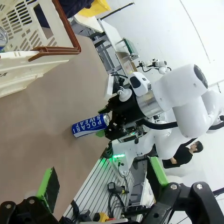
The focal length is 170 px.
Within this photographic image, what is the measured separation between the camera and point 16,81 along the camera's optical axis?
11.63 inches

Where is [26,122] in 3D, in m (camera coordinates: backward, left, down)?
(-0.430, 0.237, 0.029)

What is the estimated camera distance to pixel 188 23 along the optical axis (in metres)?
2.772

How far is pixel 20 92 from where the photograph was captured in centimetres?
44.0

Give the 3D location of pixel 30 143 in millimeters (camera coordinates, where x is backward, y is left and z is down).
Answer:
(-423, 221, 88)

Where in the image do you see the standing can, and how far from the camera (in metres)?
(89, 126), 0.538 metres

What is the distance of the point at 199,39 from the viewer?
2825 millimetres

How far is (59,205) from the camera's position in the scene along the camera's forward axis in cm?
41.9

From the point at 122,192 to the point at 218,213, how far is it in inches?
39.64

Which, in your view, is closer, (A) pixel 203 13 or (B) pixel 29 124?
(B) pixel 29 124

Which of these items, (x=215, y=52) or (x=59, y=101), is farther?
(x=215, y=52)

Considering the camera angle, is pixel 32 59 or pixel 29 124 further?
pixel 29 124

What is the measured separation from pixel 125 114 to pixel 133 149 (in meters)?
0.615

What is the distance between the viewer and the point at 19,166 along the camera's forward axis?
0.358m

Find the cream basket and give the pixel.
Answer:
(9, 77)

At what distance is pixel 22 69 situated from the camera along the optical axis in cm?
25.4

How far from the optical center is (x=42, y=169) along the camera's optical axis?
1.369 feet

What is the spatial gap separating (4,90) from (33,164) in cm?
21.2

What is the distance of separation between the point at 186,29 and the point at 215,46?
0.672m
